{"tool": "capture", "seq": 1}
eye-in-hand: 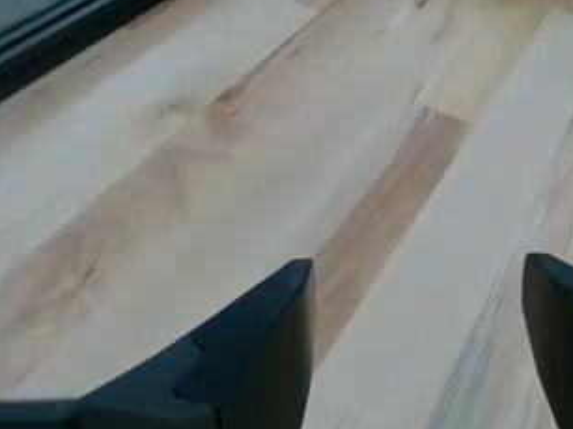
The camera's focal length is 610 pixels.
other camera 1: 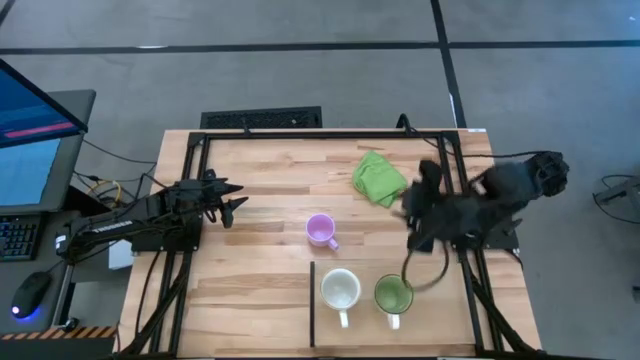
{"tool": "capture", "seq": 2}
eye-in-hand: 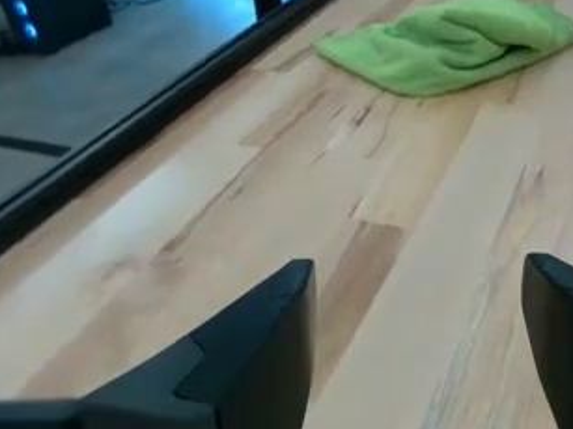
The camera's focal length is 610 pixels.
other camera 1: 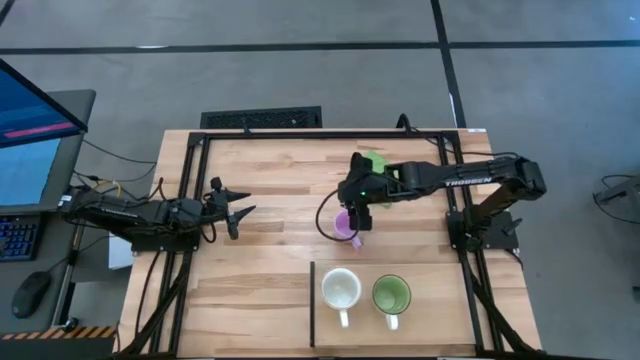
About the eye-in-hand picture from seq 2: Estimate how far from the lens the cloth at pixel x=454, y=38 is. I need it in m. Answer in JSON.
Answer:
{"estimate_m": 0.426}
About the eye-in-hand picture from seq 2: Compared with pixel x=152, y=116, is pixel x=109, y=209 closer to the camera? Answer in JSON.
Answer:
{"estimate": true}
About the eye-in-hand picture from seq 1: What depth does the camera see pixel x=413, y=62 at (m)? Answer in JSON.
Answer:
{"estimate_m": 0.354}
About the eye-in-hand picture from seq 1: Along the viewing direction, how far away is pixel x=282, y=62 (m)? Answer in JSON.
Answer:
{"estimate_m": 0.359}
